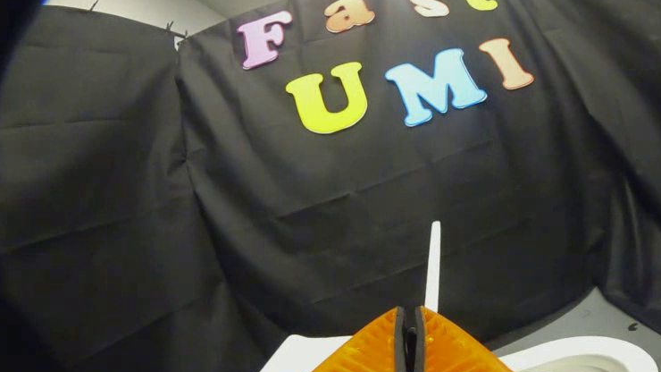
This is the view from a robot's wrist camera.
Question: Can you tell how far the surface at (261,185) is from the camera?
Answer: 43.8 inches

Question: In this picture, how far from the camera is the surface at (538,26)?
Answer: 37.7 inches

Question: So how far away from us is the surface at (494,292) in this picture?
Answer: 37.0 inches

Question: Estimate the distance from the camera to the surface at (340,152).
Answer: 44.9 inches

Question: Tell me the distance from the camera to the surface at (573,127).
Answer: 35.2 inches

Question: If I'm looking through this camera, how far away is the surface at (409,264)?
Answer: 40.4 inches

